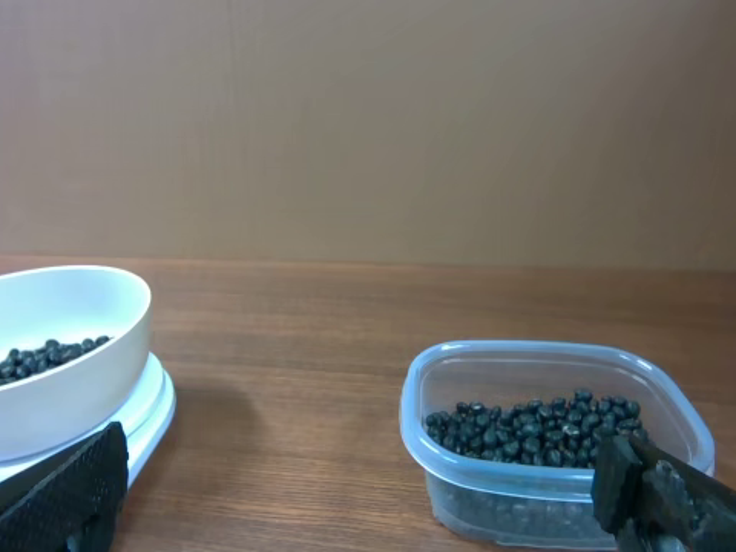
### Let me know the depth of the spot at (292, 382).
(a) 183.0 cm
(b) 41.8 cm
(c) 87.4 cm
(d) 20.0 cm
b

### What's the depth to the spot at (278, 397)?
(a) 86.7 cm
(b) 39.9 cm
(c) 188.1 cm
b

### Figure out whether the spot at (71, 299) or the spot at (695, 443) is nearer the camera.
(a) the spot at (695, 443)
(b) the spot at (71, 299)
a

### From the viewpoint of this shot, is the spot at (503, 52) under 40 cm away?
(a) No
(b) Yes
a

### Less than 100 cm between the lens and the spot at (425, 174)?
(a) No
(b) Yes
b

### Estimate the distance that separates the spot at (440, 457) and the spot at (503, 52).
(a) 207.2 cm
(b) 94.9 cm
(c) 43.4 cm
c

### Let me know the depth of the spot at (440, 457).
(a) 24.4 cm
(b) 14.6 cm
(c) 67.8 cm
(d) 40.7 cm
a

